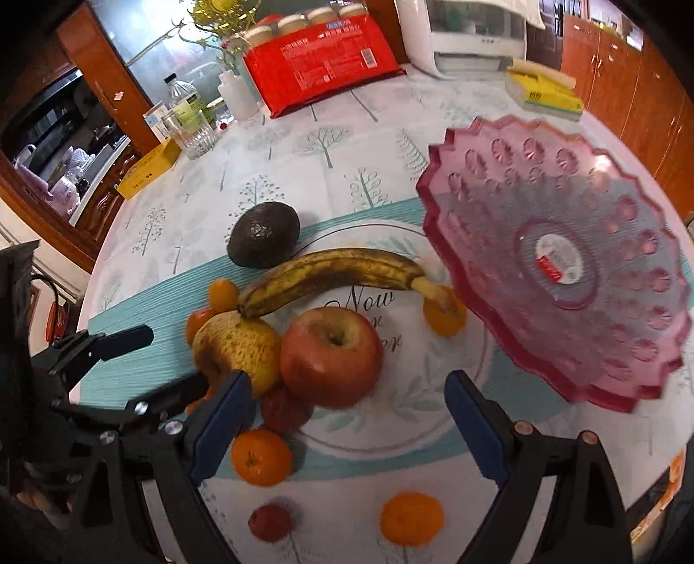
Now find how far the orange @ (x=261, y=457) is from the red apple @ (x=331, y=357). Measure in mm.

about 84 millimetres

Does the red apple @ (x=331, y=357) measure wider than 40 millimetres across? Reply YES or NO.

YES

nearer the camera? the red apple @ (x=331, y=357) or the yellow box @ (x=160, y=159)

the red apple

